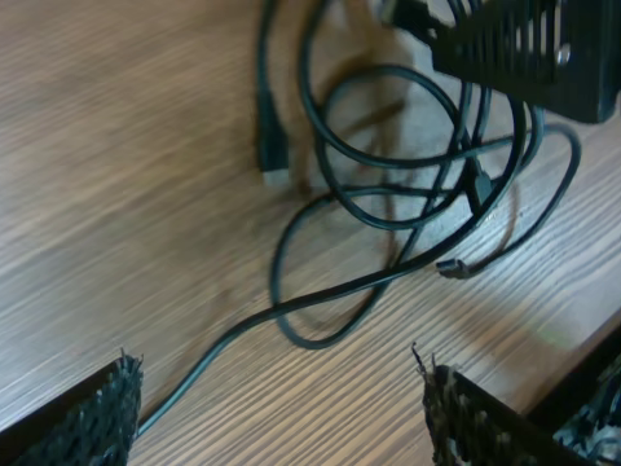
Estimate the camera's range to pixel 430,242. The depth is 11.3 inches.
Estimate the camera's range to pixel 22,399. The depth is 7.4 inches.
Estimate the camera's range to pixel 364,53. The depth is 9.1 inches.
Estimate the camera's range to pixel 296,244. The depth is 9.4 inches.
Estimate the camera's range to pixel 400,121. The depth is 9.9 inches.
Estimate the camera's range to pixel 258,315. The depth is 9.3 inches.
